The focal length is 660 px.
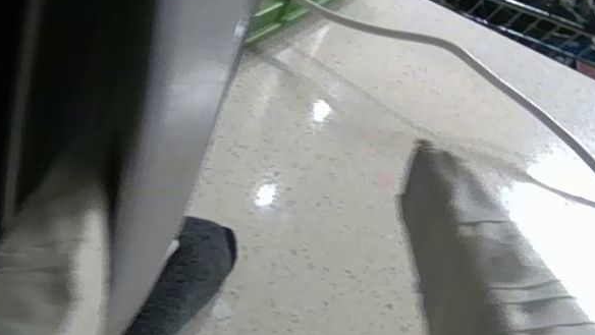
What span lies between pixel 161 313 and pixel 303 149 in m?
0.185

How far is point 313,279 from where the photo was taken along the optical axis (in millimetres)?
351

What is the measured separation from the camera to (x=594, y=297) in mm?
428

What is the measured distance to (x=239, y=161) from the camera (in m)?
0.401

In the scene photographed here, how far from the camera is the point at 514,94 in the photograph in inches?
21.42

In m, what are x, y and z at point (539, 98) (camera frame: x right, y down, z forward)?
(0.213, -0.061, 0.627)

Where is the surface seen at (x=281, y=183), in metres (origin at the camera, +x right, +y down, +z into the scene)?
(-0.011, 0.010, 0.399)

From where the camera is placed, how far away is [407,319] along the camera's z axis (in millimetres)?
354

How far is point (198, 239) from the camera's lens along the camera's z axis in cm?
31.2

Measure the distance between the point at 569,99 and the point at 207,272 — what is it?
0.464m

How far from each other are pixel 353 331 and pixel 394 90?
25.1 cm

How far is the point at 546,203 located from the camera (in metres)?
0.490

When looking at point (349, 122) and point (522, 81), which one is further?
point (522, 81)

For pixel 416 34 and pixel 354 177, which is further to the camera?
pixel 416 34

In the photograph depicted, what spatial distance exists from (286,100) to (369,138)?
0.063 metres

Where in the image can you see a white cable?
(465, 58)

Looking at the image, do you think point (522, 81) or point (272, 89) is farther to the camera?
point (522, 81)

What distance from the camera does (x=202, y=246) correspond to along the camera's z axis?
31.0 cm
